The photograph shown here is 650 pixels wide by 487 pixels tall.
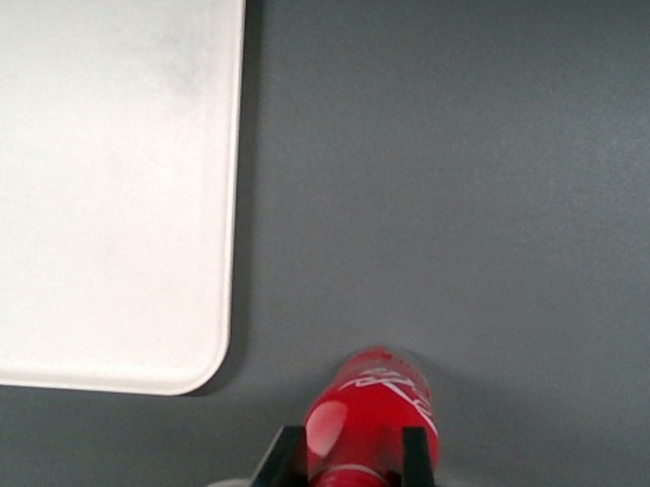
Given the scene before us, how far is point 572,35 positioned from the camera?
11.73 inches

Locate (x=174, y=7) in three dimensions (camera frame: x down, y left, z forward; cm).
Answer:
(-13.9, 8.8, 33.6)

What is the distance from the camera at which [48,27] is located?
34.8 centimetres

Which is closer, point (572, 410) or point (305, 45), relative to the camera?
point (572, 410)

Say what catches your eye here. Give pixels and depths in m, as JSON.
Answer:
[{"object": "bottle", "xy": [359, 475], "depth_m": 0.131}]

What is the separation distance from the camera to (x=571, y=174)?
11.54 inches

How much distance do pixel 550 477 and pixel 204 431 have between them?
198 mm

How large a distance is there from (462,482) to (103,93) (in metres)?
0.307

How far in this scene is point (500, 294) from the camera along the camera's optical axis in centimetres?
29.5

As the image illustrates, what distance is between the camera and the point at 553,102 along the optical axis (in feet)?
0.975

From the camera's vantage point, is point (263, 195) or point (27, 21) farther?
point (27, 21)

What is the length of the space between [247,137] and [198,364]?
0.442 feet

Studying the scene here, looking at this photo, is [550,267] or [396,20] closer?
[550,267]

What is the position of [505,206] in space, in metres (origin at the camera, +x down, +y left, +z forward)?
(-0.021, -0.101, 0.298)

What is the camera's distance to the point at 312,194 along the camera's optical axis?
31.6cm

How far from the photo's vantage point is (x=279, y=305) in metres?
0.315

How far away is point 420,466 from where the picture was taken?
0.405 feet

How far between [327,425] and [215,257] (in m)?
0.169
